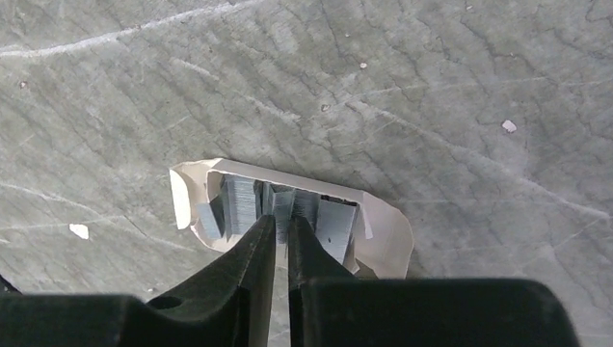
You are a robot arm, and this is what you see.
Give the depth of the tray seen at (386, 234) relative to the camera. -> 15.6 cm.
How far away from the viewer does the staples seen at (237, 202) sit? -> 15.3 cm.
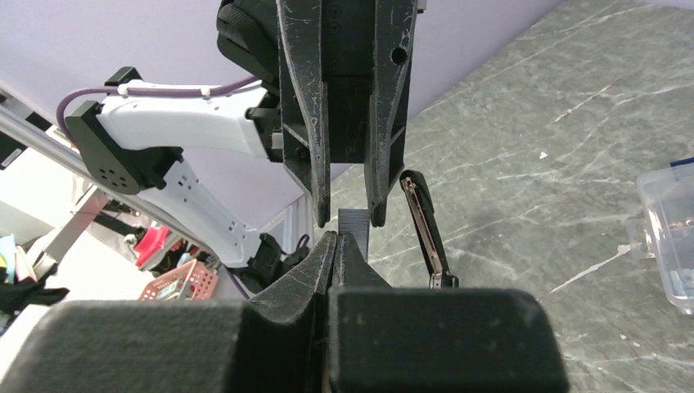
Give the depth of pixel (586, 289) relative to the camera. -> 36.3 cm.
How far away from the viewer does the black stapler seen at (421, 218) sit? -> 46.7 cm.
